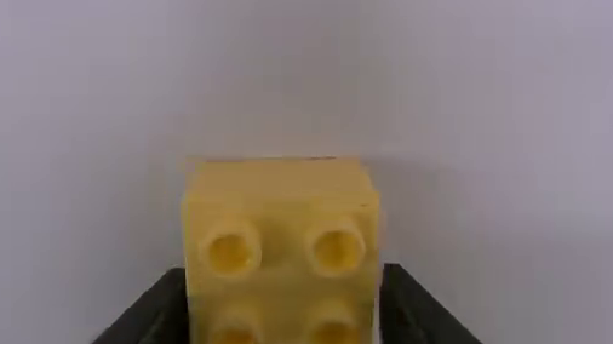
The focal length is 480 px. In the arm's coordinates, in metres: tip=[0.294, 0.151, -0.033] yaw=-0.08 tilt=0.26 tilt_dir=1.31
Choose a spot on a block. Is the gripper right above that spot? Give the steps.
Block: at (280, 244)
Where the gripper would land: (287, 293)
Gap right in the image ≈ -0.001 m
Gap up in the image ≈ 0.018 m
Image right, in the arm's axes = (cos(yaw), sin(yaw)) = (cos(-0.08), sin(-0.08)) = (0.997, -0.080)
Image up, in the arm's axes = (-sin(yaw), cos(yaw)) = (0.080, 0.997)
Move = gap right * image right + gap up * image up = -0.001 * (0.997, -0.080) + 0.018 * (0.080, 0.997) = (0.000, 0.018) m
Goal = tip + move = (0.294, 0.151) + (0.000, 0.018) = (0.294, 0.169) m
Distance to move = sqrt(0.000^2 + 0.018^2) = 0.018 m
Lined up (within 0.02 m)? 0.018 < 0.02, so yes
